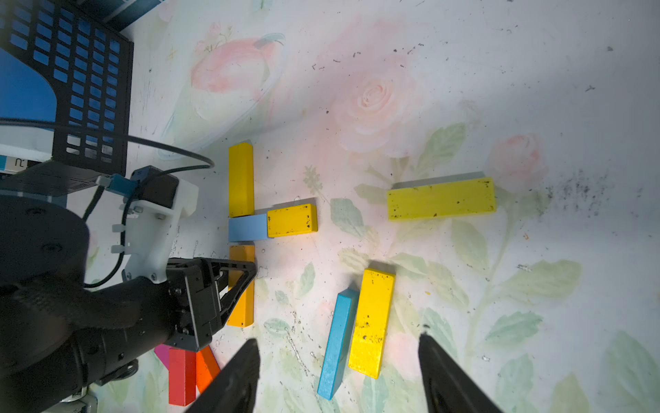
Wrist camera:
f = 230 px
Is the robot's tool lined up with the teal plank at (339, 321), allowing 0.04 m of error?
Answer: no
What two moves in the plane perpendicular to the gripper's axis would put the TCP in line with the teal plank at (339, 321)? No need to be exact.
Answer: 0.01 m right, 0.10 m down
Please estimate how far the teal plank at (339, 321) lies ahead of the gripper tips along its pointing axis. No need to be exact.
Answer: about 0.09 m
